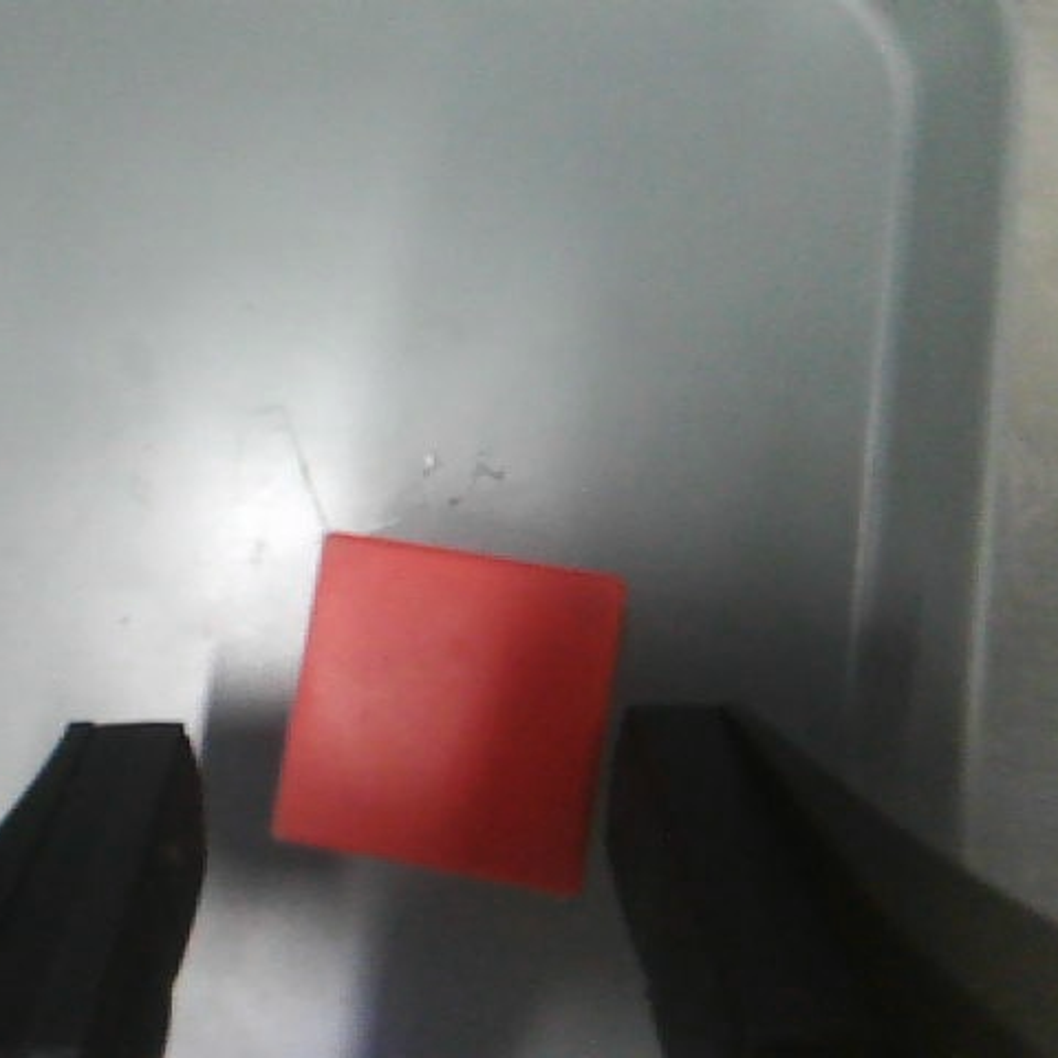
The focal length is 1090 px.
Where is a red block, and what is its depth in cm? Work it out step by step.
Pixel: (444, 748)
Endpoints: (425, 865), (475, 554)
Size in pixels = √((475 − 425)² + (865 − 554)²) = 315 px
Physical size ≈ 3.4 cm
Depth = focal length × physical size ÷ size in pixels = 1090 × 3.4 ÷ 315 = 11.8 cm
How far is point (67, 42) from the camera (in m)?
0.171
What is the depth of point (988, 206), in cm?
15.6
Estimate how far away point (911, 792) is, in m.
0.149
